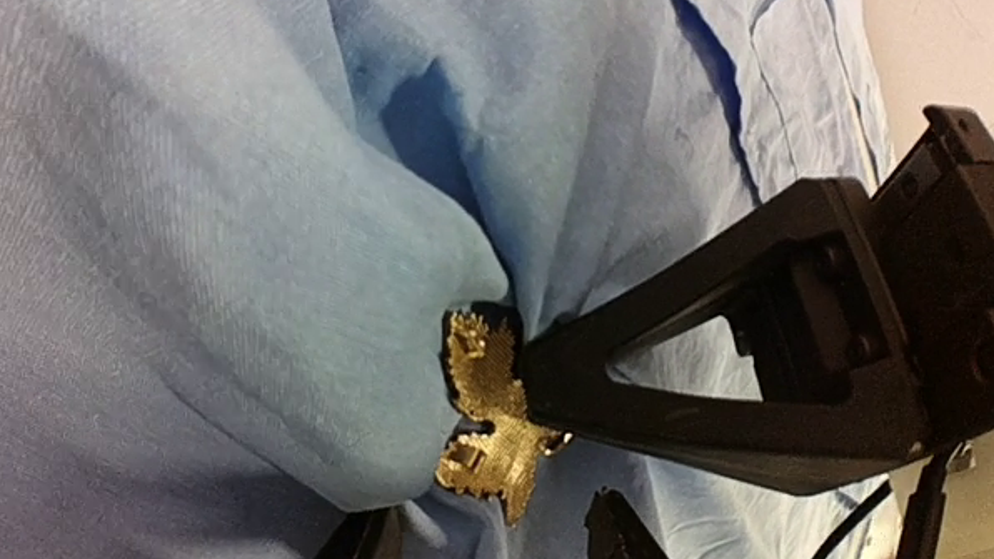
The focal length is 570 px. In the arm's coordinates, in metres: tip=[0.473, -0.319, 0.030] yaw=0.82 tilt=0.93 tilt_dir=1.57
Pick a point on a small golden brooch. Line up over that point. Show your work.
Small golden brooch: at (492, 414)
Where the gripper would land: (448, 506)
Error right in the image ≈ 0.009 m
Error up in the image ≈ 0.018 m
Image right, in the arm's axes = (cos(yaw), sin(yaw)) = (cos(0.82), sin(0.82)) = (0.682, 0.731)
Image up, in the arm's axes = (-sin(yaw), cos(yaw)) = (-0.731, 0.682)
Move = error right × image right + error up × image up = 0.009 × (0.682, 0.731) + 0.018 × (-0.731, 0.682) = (-0.007, 0.019) m
Goal = tip + move = (0.473, -0.319) + (-0.007, 0.019) = (0.466, -0.300) m
Length of the move = √((-0.007)² + 0.019²) = 0.02025 m
Lined up already (within 0.02 m)? 0.02025 ≥ 0.02, so no
